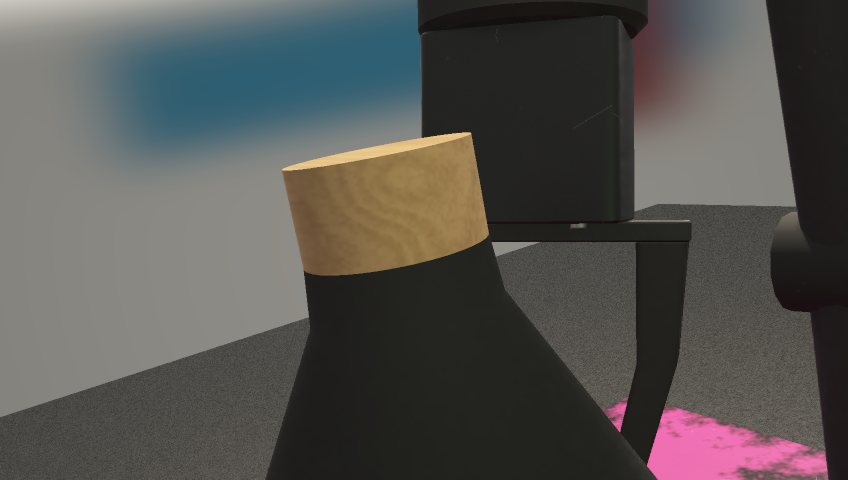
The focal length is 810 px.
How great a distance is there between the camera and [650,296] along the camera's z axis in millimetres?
233

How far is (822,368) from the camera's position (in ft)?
1.472

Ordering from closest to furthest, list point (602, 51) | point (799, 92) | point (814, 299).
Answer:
1. point (602, 51)
2. point (799, 92)
3. point (814, 299)

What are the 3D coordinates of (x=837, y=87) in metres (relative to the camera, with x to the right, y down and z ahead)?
(0.203, -0.075, 0.398)

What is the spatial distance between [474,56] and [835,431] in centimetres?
34.2

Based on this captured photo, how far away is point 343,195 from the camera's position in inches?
4.48

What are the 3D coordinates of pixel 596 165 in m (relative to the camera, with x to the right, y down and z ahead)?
(0.048, -0.021, 0.224)

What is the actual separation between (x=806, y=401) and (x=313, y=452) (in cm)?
270.3

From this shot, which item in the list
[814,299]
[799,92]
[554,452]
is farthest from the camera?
[814,299]

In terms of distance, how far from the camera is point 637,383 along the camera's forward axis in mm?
236

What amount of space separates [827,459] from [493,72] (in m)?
0.357

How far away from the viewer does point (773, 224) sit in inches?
190.47

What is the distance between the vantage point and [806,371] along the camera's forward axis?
271.3 cm

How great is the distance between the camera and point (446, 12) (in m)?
0.230

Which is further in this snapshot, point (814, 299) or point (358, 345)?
point (814, 299)

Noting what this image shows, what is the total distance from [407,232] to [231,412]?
11.283 ft

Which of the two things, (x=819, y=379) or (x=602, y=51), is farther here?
(x=819, y=379)

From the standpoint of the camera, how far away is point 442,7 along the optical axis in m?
0.232

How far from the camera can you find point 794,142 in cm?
42.1

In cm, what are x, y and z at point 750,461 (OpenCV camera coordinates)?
(25.1, 17.0, 62.3)
